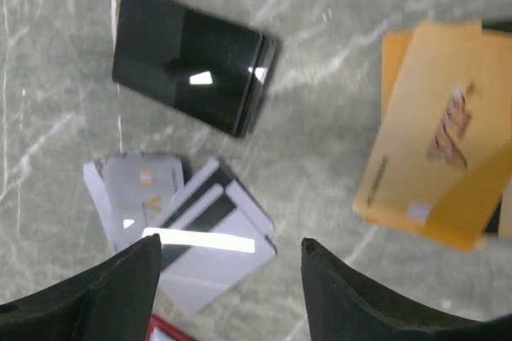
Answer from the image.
[request] Q: how far are the fingertips from the card @ [488, 75] (centimetres)? Answer in JSON.
[reply] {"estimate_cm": 12.0}
